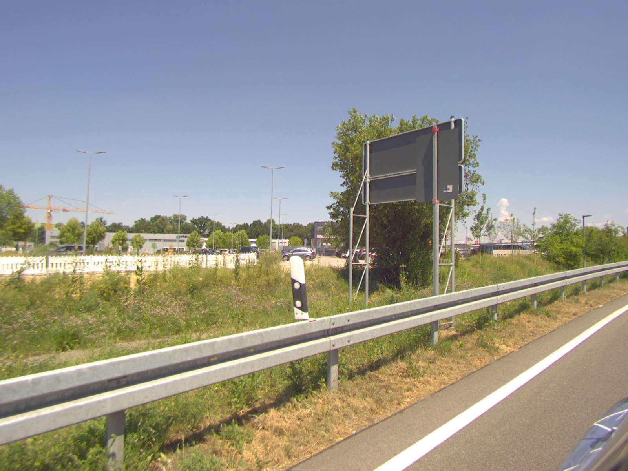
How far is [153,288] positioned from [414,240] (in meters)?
11.7

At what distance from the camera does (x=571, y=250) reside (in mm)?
32634

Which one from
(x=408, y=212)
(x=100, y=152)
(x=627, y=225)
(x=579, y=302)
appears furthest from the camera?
(x=627, y=225)

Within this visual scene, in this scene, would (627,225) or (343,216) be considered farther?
(627,225)

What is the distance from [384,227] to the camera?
19.6 meters

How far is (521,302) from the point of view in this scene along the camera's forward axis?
8.23m

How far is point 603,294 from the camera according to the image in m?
10.5

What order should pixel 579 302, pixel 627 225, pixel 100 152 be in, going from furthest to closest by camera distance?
1. pixel 627 225
2. pixel 100 152
3. pixel 579 302

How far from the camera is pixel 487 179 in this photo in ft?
56.2

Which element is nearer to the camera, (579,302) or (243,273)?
(579,302)

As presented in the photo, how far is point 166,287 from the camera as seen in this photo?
478 inches

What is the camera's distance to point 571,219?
110ft

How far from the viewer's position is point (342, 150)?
17265mm

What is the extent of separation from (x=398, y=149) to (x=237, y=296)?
7.26 meters

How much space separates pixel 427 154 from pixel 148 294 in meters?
9.25

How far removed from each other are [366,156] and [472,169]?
1092 centimetres

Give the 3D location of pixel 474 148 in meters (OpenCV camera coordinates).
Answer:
(6.76, -3.55, 16.81)

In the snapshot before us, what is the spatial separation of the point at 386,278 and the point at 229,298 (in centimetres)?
906

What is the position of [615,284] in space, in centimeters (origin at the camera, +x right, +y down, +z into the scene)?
(939, 146, 1269)

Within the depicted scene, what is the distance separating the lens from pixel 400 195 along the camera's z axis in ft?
25.6

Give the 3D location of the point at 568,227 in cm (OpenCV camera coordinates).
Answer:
(2144, -70, 3406)

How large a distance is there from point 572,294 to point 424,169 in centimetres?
721

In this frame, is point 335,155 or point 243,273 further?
point 335,155
